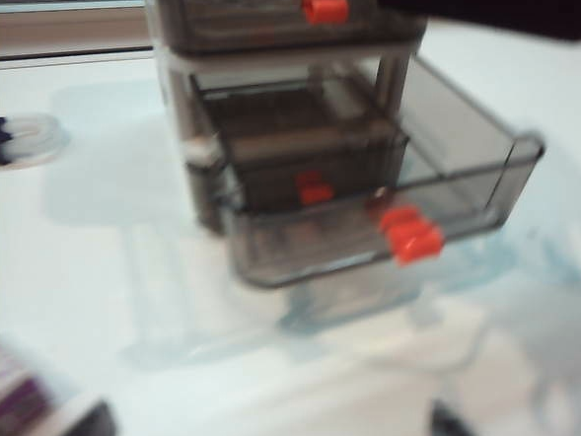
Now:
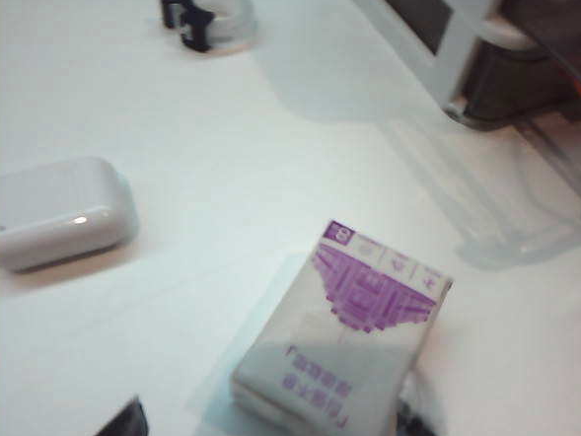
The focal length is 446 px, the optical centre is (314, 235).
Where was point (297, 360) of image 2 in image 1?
out of view
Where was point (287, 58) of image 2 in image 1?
[74, 170]
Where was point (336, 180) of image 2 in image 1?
[47, 277]
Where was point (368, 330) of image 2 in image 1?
out of view
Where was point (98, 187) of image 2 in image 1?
out of view
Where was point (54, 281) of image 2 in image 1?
out of view
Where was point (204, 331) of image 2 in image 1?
out of view
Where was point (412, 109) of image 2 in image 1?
[166, 215]
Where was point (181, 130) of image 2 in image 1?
out of view
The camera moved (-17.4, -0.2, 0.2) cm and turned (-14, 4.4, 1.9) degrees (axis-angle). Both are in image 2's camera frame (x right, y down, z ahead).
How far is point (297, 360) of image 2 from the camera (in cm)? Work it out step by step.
In image 1: out of view, so can't triangulate
Depth ≈ 14.6 cm
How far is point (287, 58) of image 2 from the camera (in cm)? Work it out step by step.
In image 1: (74, 170)
Lens distortion: small
Corrected for the turn = (74, 170) rotated by (14, -4.4, -1.9) degrees = (5, 56)
Parallax in x = 5 − 287 = -282 px
Pixels from centre = 5 − 314 = -309 px
Depth = (focal length × move right − pixels from centre × move ahead) / parallax = (446 × (-17.4) − (-309) × 0.2) / (-282) = (-7760.4 − (-61.8)) / (-282) = -7698.6 / (-282) = 27.3 cm
